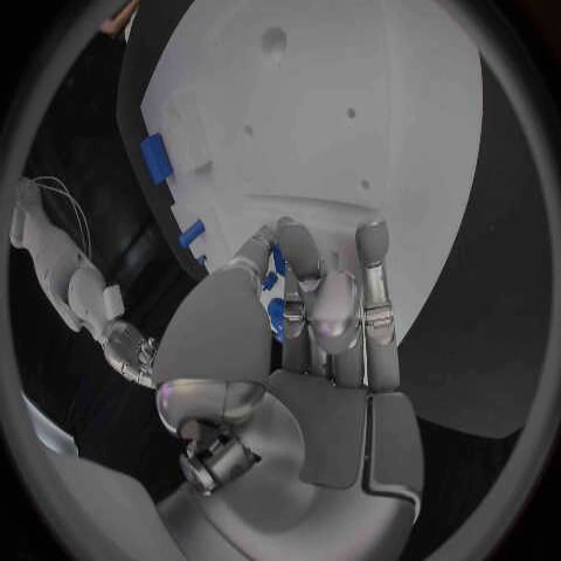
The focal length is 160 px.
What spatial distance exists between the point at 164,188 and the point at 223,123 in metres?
0.258

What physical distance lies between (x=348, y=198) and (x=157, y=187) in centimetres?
41.1

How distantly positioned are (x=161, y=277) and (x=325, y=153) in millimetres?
1222

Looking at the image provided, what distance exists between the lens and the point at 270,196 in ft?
0.400

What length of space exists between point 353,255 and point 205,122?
15.7 centimetres

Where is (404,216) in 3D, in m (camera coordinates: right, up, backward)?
(0.071, 0.029, -0.072)

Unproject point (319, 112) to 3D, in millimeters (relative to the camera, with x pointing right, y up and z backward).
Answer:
(19, 69, -63)

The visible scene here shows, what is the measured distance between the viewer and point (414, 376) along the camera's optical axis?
143 millimetres

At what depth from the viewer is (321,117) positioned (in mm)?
64

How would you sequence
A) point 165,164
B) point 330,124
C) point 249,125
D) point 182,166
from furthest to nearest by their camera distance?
point 165,164
point 182,166
point 249,125
point 330,124

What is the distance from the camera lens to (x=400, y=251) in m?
0.085

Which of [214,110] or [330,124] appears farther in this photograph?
[214,110]

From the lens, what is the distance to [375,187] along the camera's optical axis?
70mm

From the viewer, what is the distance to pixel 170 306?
980 millimetres

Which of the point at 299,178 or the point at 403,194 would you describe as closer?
the point at 403,194

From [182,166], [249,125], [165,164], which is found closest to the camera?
[249,125]

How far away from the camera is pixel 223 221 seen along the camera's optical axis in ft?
0.598

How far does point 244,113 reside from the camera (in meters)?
0.084

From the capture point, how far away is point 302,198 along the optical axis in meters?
0.106

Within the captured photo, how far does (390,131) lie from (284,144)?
0.199 feet

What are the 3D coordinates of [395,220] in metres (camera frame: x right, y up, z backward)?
(0.067, 0.028, -0.077)

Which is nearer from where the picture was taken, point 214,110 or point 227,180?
point 214,110

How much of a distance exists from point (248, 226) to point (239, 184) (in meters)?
0.035
